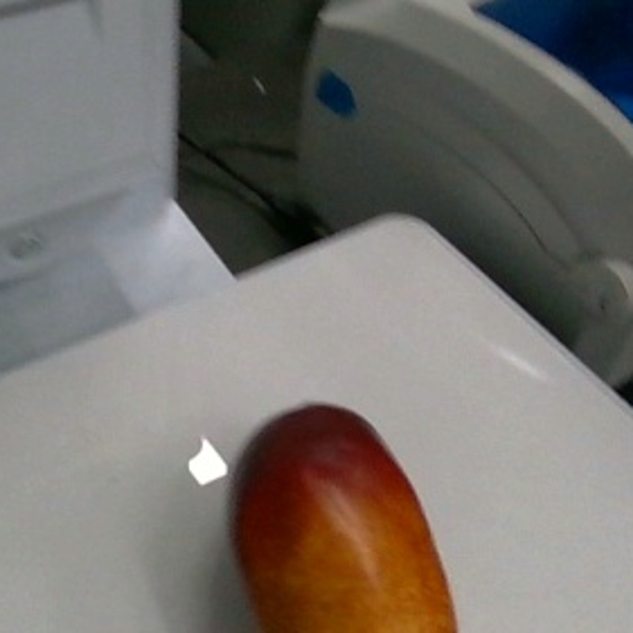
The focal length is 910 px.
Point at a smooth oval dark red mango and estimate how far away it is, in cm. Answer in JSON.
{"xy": [336, 557], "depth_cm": 25.4}
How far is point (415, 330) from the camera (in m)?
0.40
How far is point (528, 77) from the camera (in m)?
0.39
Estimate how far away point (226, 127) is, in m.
0.62
